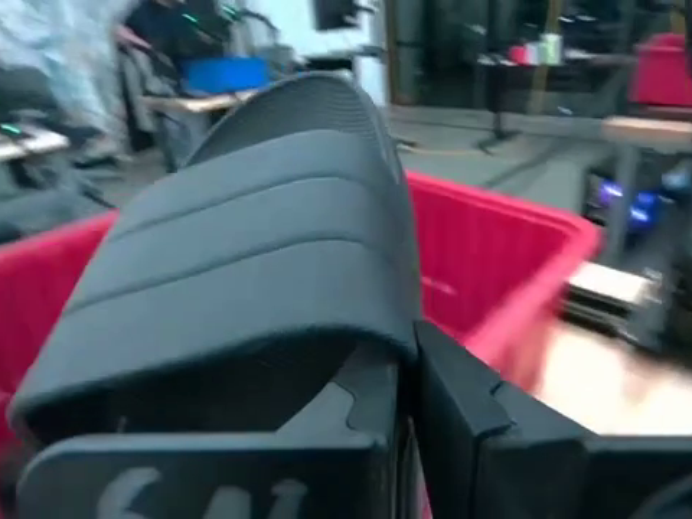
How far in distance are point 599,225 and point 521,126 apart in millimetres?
2982

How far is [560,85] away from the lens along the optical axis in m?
4.591

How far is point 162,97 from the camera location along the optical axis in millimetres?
3446

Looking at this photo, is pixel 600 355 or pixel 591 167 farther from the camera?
pixel 591 167

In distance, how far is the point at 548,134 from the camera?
489.3 centimetres

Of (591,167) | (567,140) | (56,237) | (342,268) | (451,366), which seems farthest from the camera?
(567,140)

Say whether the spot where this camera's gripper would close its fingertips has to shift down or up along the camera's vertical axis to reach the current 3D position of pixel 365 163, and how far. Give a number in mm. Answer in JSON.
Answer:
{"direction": "up", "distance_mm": 47}

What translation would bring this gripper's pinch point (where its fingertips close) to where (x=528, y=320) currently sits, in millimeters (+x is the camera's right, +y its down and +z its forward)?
(122, 26, 233)

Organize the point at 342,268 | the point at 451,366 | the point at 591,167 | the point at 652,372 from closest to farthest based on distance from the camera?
the point at 451,366 → the point at 342,268 → the point at 652,372 → the point at 591,167

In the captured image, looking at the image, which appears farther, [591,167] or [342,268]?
[591,167]

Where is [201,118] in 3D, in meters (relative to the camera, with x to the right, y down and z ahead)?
(-1.005, -0.978, 3.291)

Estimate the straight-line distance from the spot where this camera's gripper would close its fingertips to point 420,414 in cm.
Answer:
2.3

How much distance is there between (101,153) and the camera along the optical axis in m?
4.855

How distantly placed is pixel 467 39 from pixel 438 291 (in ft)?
17.705

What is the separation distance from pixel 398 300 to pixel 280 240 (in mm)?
33

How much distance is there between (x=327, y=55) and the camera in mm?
4068

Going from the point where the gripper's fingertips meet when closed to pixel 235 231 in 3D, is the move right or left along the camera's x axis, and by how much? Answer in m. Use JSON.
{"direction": "left", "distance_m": 0.043}

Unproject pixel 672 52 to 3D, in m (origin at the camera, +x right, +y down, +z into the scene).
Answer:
(1.299, -0.823, 1.789)

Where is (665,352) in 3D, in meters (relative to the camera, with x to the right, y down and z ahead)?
(0.408, 0.119, 0.573)

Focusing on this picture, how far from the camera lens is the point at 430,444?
0.082m

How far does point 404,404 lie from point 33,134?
2.987 meters

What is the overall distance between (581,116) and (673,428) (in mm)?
4996

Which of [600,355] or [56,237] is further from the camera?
[600,355]

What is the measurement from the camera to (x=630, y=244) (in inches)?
85.73

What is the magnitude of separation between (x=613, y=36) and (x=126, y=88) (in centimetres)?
477.7

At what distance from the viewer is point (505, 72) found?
4.577m

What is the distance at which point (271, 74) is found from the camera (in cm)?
375.6
